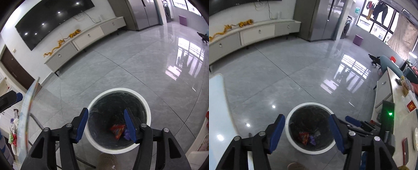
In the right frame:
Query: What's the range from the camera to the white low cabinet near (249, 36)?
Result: Around 950 mm.
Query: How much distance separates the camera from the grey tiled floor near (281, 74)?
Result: Around 900 mm.
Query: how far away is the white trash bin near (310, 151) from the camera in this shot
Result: Around 288 mm.
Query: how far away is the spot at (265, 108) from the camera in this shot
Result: Around 610 mm.
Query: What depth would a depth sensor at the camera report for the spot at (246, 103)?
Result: Around 586 mm.
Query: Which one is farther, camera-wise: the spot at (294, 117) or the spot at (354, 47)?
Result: The spot at (354, 47).
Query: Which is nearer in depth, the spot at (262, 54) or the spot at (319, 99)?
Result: The spot at (319, 99).
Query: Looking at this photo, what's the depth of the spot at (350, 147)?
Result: Around 60 mm.
